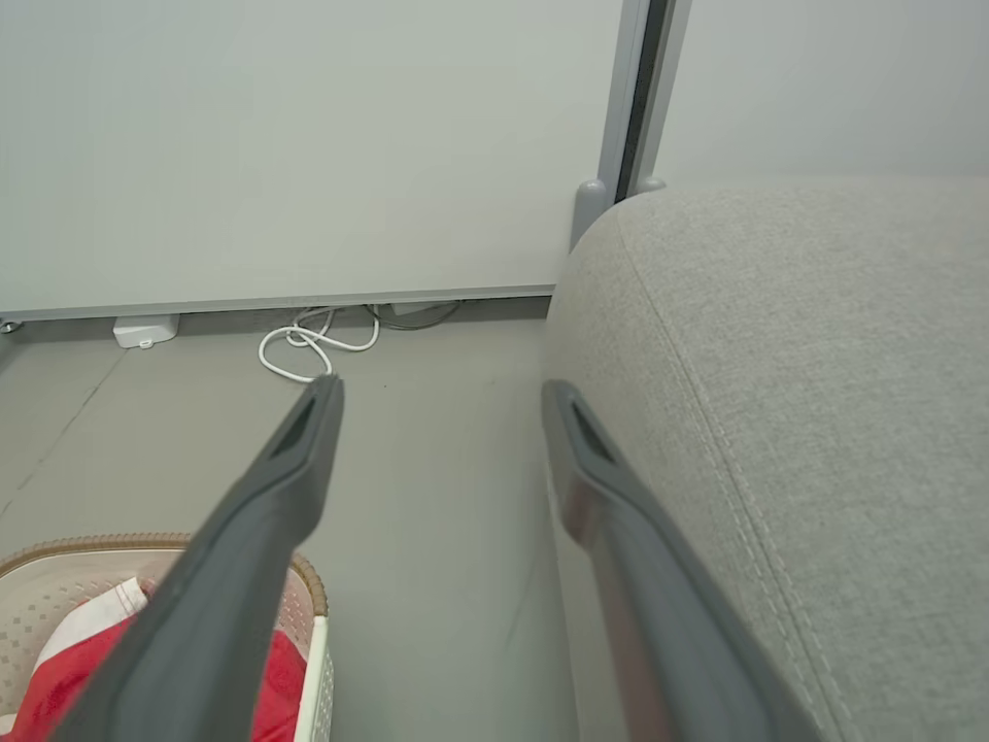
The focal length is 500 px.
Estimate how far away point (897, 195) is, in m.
0.330
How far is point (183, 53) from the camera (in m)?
0.558
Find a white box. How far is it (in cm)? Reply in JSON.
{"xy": [144, 331], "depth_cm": 82.4}
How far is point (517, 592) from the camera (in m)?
0.506
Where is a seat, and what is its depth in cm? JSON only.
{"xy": [874, 413], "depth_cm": 19.5}
